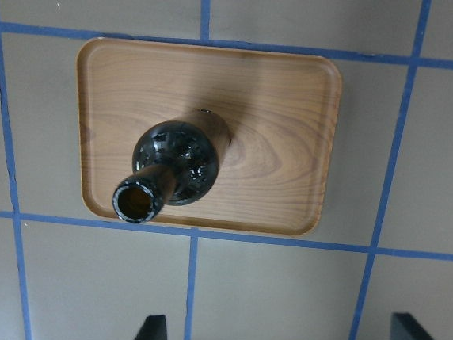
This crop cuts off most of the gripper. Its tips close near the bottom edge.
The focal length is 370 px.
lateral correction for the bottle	Left.
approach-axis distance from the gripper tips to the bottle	13.2cm.
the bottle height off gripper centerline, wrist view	7.1cm up.
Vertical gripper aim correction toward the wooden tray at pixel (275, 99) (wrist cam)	Up.
